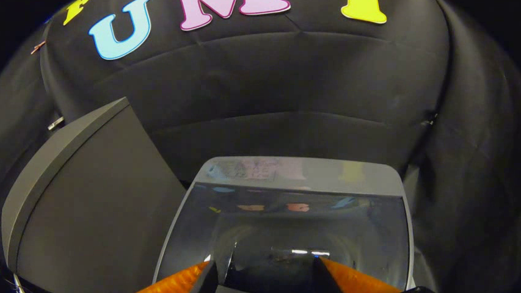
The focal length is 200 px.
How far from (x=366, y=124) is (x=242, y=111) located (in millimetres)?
467

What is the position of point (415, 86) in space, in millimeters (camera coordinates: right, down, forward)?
(551, -288, 535)

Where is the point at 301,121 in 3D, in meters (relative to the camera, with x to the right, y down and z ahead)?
(0.149, -0.110, 0.725)

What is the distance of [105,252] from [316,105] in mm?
723

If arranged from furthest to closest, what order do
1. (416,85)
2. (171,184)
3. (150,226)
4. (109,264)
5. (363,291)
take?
(416,85)
(171,184)
(150,226)
(109,264)
(363,291)

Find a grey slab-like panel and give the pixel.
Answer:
(94, 209)

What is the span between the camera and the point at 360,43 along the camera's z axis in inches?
19.54

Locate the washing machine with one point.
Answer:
(284,239)

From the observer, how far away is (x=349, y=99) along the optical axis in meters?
0.64

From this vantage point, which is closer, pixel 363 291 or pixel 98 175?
pixel 363 291

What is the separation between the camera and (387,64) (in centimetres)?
51.8

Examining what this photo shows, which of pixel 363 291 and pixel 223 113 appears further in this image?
pixel 223 113

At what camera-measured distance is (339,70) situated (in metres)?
0.58

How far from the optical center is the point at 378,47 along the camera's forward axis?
48.8 cm

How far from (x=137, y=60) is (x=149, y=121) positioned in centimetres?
32.3

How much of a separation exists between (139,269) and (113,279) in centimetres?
6.0

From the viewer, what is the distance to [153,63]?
615 mm

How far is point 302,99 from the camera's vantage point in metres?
0.67

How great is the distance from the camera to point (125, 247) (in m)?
0.21

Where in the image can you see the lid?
[291,197]
